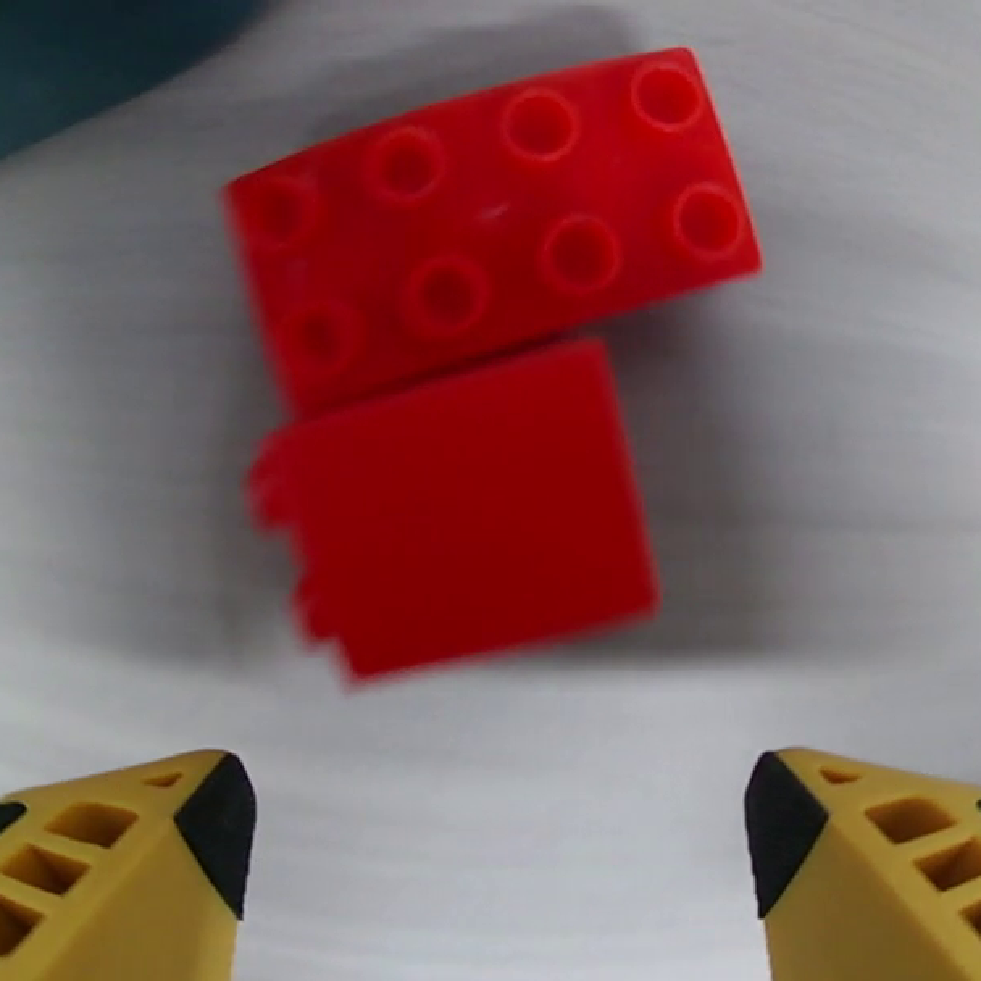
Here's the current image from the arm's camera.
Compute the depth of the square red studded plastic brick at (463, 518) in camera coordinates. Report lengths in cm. 6.9 centimeters
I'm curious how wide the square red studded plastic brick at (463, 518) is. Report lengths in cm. 3.5 centimeters
